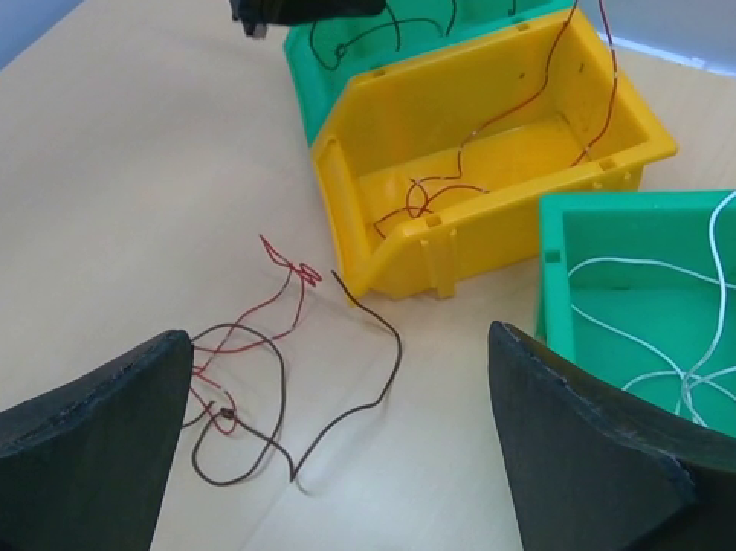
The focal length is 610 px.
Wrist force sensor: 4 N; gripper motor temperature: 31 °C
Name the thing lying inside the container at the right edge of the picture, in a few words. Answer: A white cable
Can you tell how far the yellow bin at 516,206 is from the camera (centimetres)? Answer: 29.6
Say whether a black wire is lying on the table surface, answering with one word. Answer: Yes
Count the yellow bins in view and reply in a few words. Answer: One yellow bin
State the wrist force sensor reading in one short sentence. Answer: The wrist force sensor reads 4 N.
